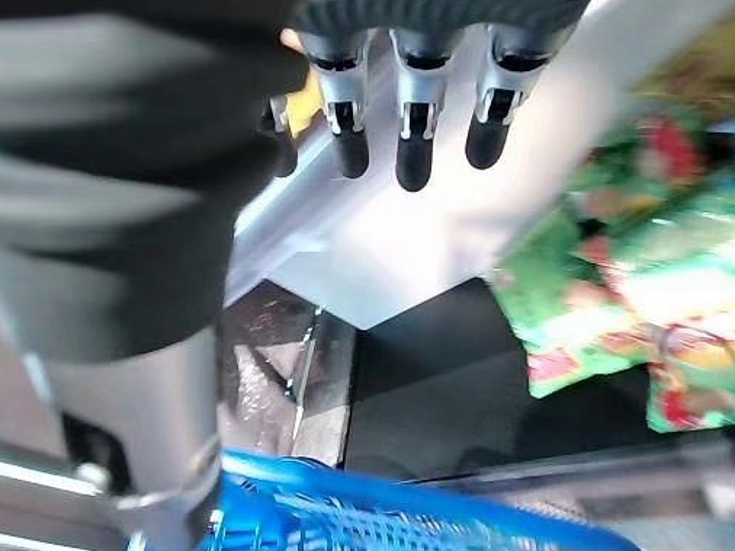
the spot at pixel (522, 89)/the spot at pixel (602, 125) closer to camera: the spot at pixel (522, 89)
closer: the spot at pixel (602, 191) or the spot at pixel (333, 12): the spot at pixel (333, 12)
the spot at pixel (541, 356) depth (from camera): 50 centimetres
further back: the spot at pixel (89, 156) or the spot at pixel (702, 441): the spot at pixel (702, 441)
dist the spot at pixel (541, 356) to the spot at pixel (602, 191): 18 centimetres
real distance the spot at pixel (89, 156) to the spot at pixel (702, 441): 51 centimetres
